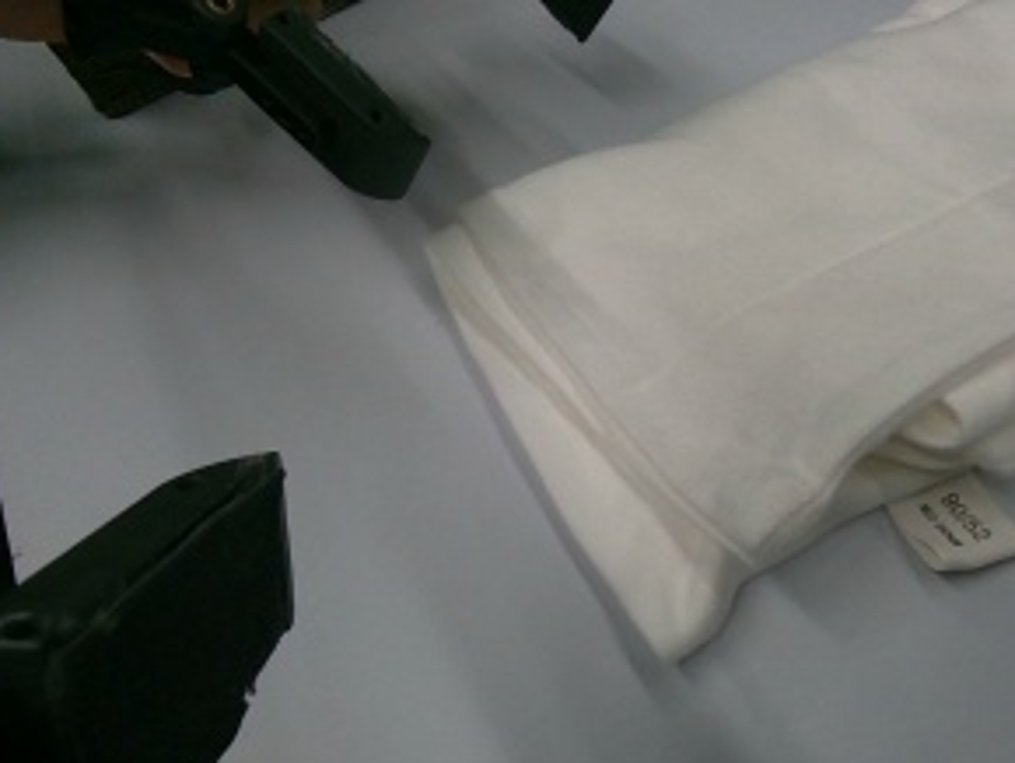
[request] Can you tell whether the small label near (957,523) is broader than 4 centimetres?
[reply] Nope.
[request] How far from the camera would you say the small label near (957,523) is?
[reply] 16.3 centimetres.
[request] What's the z-distance of the folded cloth near (890,278) from the camera?
[reply] 17.2 centimetres.
